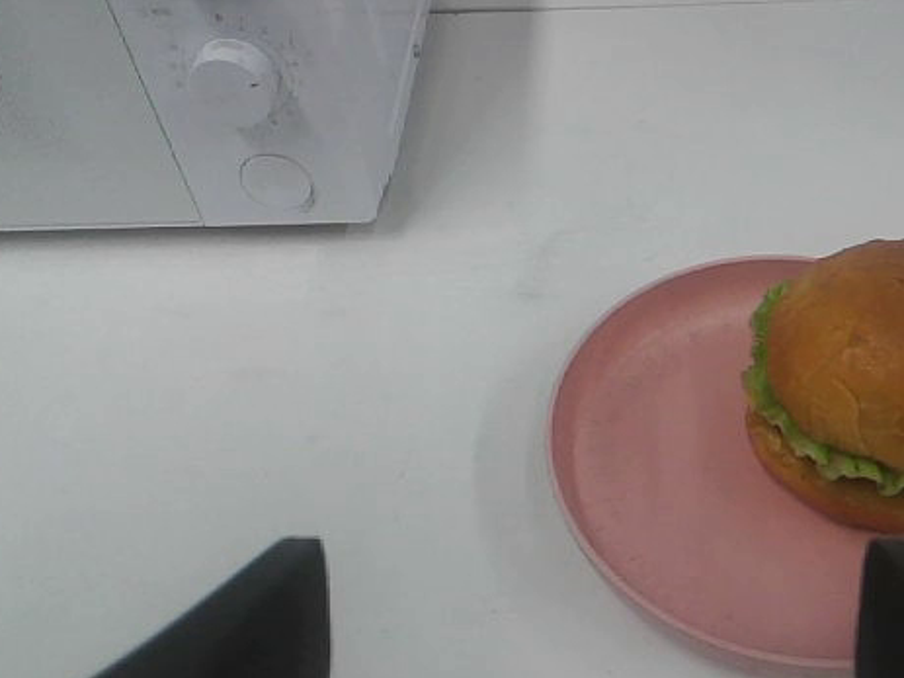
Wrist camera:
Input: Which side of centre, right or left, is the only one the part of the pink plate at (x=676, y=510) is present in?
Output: right
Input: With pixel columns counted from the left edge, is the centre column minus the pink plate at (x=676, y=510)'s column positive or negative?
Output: negative
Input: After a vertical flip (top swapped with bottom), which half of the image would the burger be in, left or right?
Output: right
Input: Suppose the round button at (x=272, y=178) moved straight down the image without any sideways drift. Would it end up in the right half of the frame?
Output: no
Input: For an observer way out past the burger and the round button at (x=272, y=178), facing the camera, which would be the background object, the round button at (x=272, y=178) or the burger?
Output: the burger
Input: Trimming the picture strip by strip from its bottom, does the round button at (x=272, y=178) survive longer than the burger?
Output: yes
